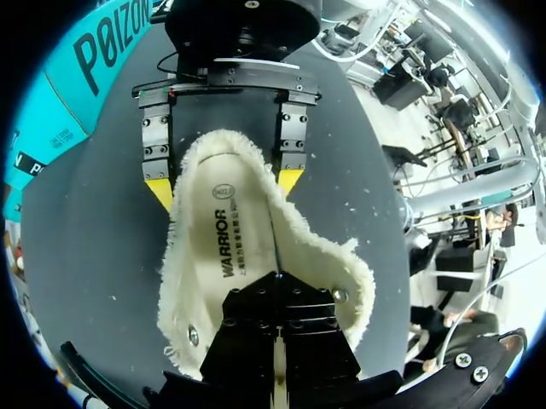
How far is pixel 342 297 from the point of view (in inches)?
3.25

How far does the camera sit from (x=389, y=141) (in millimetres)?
1449

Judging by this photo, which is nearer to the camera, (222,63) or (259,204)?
(222,63)

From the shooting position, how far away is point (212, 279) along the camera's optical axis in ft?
0.40

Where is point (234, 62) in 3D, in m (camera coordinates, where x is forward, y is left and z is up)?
(0.080, 0.029, 0.091)

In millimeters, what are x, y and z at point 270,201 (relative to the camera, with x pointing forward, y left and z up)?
(118, 7, 6)

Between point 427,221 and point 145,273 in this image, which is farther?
point 427,221

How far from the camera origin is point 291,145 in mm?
128

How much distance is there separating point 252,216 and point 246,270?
1.63 inches

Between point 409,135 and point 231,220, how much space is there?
7.972ft

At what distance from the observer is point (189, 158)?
0.351 ft

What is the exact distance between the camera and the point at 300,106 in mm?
116

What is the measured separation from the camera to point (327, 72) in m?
0.24

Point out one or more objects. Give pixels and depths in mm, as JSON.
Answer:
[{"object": "printed insole", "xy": [217, 247], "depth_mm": 126}]

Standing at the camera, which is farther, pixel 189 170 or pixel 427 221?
pixel 427 221

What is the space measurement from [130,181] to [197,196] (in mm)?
85

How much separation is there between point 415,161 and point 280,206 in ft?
3.40

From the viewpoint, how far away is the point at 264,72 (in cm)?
8.9
